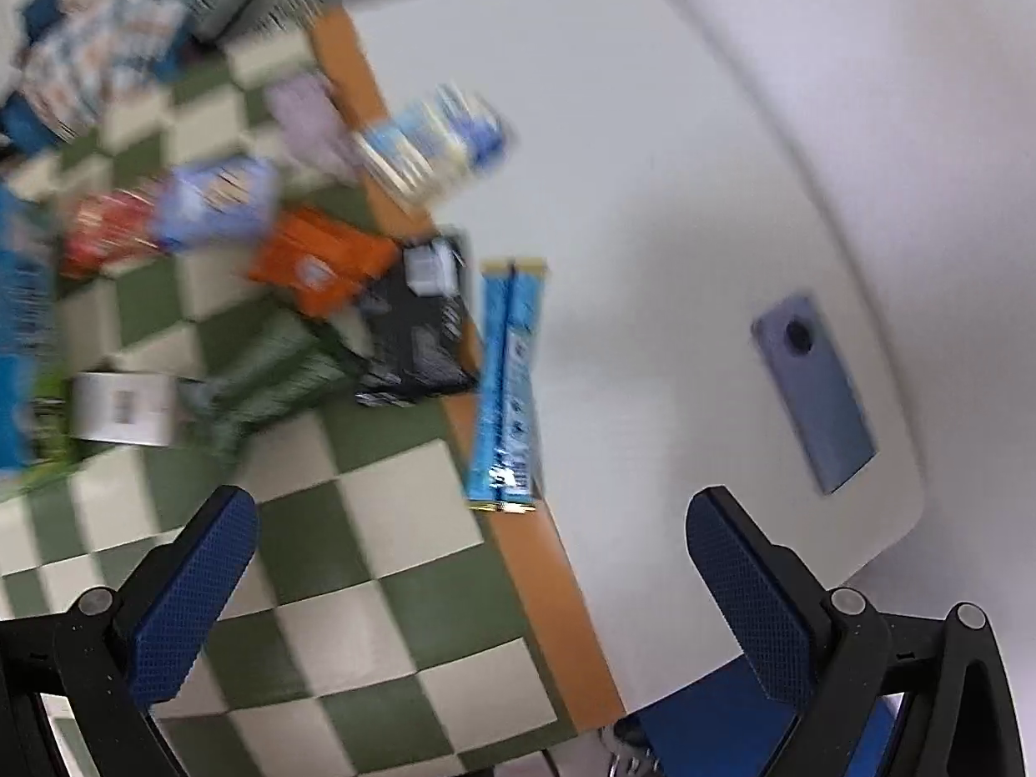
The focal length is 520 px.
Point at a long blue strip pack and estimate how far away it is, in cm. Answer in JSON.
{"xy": [508, 385], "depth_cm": 34.3}
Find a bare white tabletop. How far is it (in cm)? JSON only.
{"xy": [641, 153], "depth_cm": 40.4}
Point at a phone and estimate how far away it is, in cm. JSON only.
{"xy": [813, 393], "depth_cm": 35.3}
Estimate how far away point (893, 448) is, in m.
0.346
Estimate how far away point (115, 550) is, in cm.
31.9
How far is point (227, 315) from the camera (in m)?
0.365
